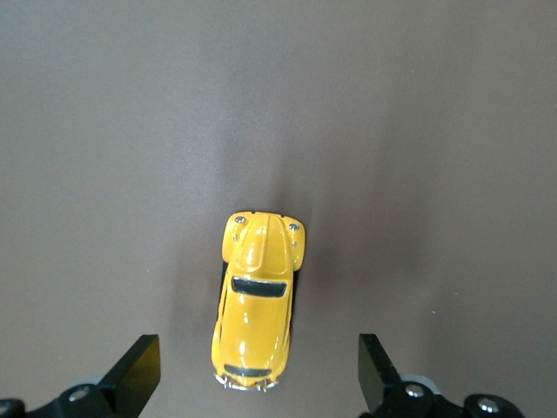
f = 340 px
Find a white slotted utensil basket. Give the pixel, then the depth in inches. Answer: This image doesn't seem to have a white slotted utensil basket in it.
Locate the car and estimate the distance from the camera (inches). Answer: (256,300), 7 in
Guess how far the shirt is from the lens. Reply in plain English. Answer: I'd need a view that shows the shirt, and this one doesn't.
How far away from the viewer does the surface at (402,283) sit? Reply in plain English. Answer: Looking through the camera, the surface at (402,283) is about 8 in away.
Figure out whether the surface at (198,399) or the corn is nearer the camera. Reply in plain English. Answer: I can't spot any corn.
